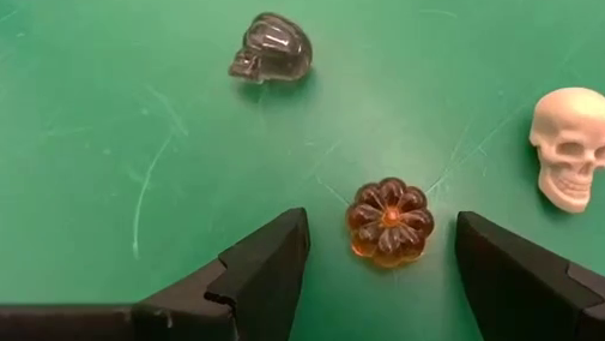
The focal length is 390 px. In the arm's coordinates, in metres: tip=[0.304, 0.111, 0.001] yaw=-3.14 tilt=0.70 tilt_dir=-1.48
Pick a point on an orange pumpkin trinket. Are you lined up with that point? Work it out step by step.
Orange pumpkin trinket: at (389, 222)
Spot straight below the gripper: (384, 227)
Error right in the image ≈ 0.001 m
Error up in the image ≈ 0.001 m
Image right, in the arm's axes = (cos(yaw), sin(yaw)) = (cos(-3.14), sin(-3.14)) = (-1.000, -0.002)
Image up, in the arm's axes = (-sin(yaw), cos(yaw)) = (0.002, -1.000)
Move = error right · image right + error up · image up = 0.001 · (-1.000, -0.002) + 0.001 · (0.002, -1.000) = (-0.001, -0.001) m
Goal = tip + move = (0.304, 0.111) + (-0.001, -0.001) = (0.303, 0.110) m
Length of the move = √((-0.001)² + (-0.001)²) = 0.001 m
Lined up (within 0.02 m)? 0.001 < 0.02, so yes
